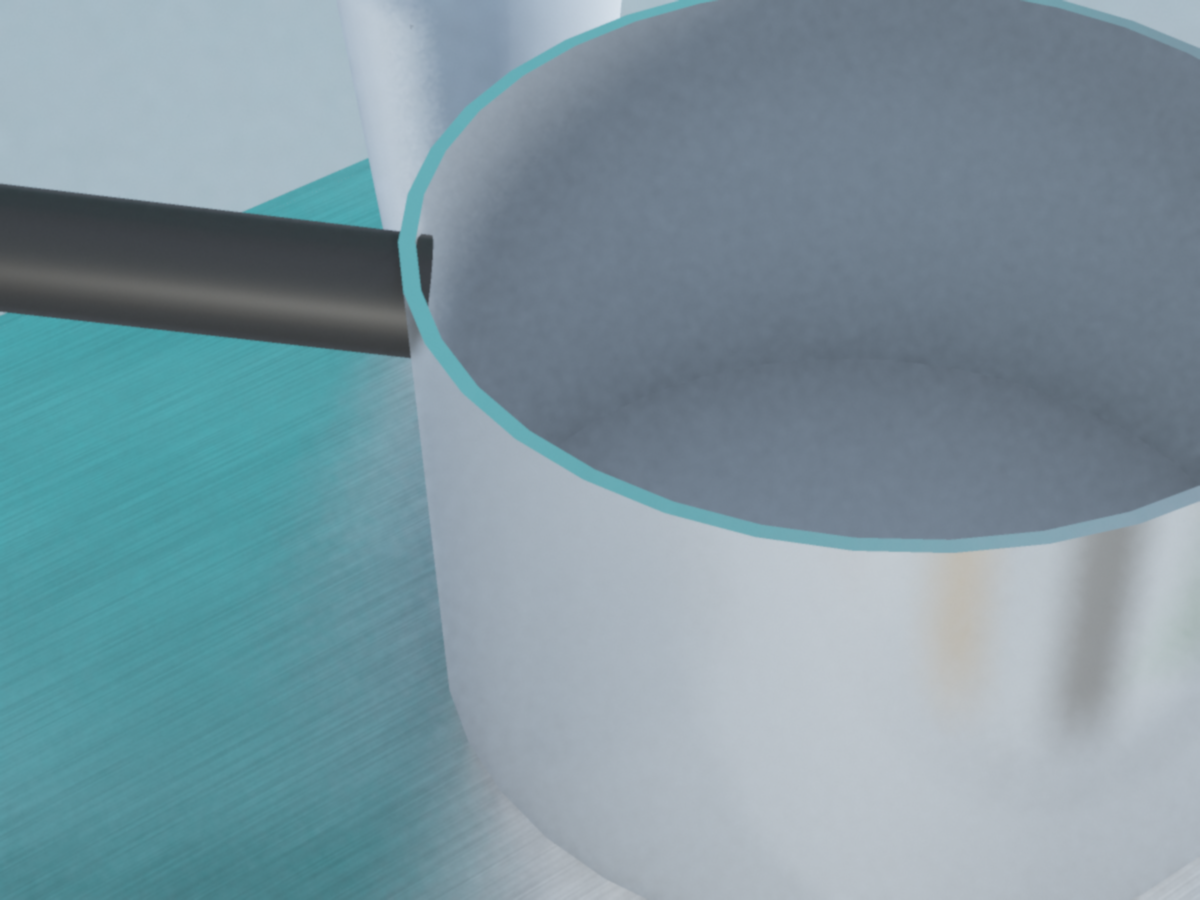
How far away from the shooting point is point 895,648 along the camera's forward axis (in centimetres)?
41.6

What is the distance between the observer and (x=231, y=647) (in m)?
0.527

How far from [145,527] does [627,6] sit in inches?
98.35

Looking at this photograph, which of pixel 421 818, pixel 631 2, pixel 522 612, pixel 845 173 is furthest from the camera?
pixel 631 2

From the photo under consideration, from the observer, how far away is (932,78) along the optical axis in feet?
1.776

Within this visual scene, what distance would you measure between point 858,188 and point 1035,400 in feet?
0.199

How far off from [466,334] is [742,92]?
0.078m

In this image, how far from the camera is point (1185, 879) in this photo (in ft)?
1.564

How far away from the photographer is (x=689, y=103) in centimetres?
53.9

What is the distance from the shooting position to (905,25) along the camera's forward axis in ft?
1.756

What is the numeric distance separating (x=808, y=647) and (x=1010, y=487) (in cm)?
14.6

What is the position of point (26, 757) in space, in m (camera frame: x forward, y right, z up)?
(0.505, -0.107, -0.058)

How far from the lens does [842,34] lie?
537 millimetres

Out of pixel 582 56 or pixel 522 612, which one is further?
pixel 582 56

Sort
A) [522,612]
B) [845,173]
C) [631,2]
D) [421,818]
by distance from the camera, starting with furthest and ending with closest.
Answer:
[631,2]
[845,173]
[421,818]
[522,612]

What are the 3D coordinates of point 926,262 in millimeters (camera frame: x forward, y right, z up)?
(569, 69, 40)

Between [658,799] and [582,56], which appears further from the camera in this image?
[582,56]

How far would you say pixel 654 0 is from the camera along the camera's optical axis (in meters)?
3.006

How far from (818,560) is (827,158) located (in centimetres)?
16.8

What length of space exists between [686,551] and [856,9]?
16.2 cm

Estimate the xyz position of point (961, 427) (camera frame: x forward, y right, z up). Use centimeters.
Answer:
(56.8, 7.6, 0.5)

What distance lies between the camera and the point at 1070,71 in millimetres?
529
